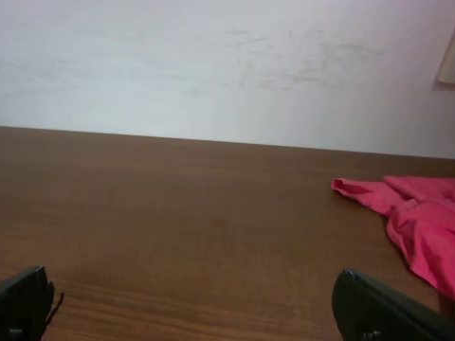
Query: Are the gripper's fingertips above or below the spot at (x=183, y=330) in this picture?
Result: above
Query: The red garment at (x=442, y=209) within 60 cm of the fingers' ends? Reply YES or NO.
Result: YES
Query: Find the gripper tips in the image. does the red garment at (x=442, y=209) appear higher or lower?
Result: higher
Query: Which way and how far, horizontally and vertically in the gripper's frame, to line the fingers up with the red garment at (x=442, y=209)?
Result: right: 30.6 cm and down: 13.0 cm
